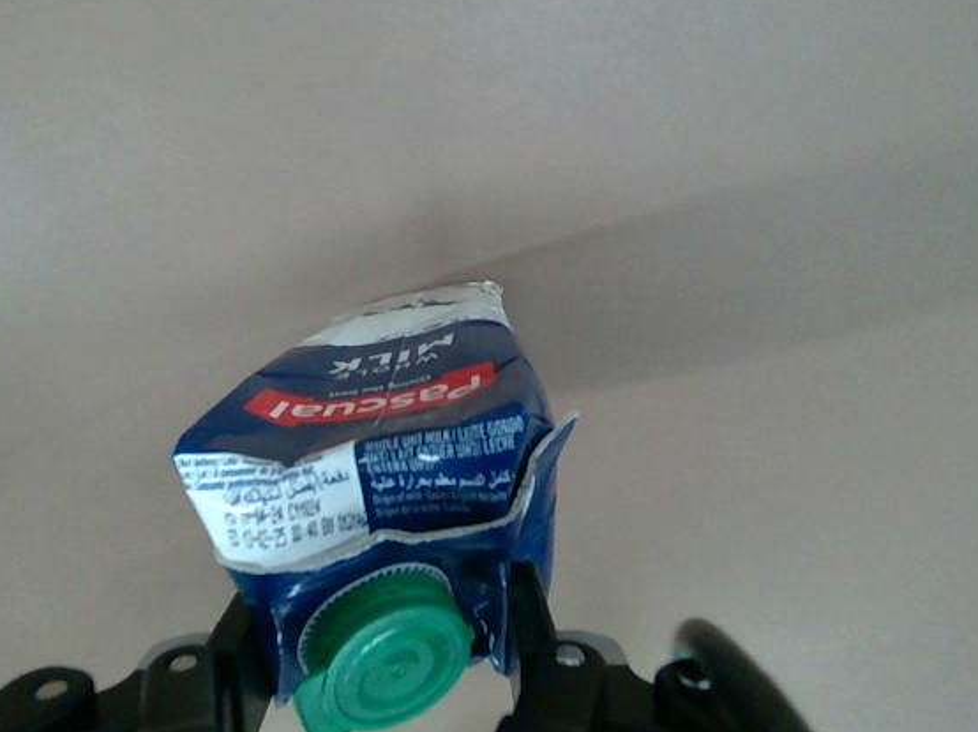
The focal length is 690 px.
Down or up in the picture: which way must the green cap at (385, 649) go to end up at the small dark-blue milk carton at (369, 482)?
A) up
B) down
A
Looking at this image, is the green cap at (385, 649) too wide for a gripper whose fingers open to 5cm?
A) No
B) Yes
A
